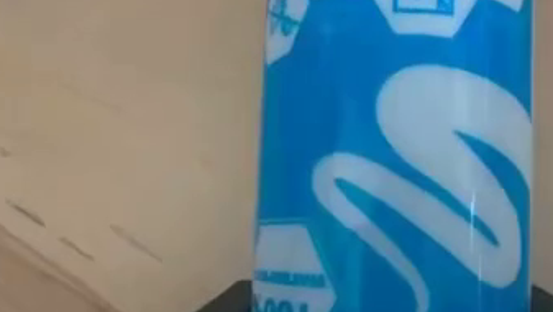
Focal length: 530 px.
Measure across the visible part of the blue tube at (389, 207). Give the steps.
Real span ≈ 4.2 cm
Endpoints: (257, 206), (528, 210)
Apparent span = sqrt((528 - 257)^2 + (210 - 206)^2) = 271 px
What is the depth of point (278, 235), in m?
0.082
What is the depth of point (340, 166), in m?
0.077
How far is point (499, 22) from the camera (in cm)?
8.1
